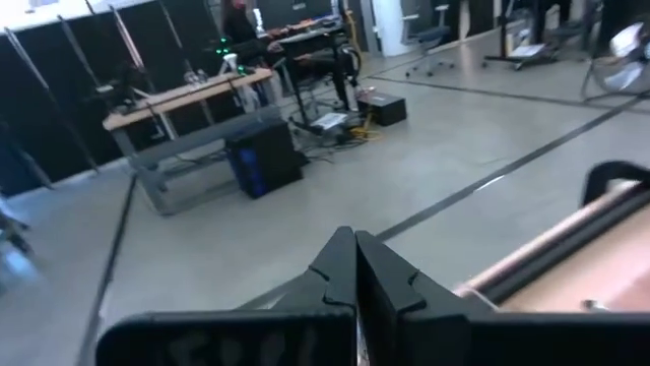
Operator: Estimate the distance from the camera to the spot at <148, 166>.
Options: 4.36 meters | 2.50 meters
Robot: 2.50 meters
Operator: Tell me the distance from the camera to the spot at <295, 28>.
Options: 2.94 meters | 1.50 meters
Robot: 2.94 meters
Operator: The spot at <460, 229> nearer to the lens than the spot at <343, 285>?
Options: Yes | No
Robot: No
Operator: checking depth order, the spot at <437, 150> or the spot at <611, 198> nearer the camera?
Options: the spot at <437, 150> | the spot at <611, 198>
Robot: the spot at <611, 198>
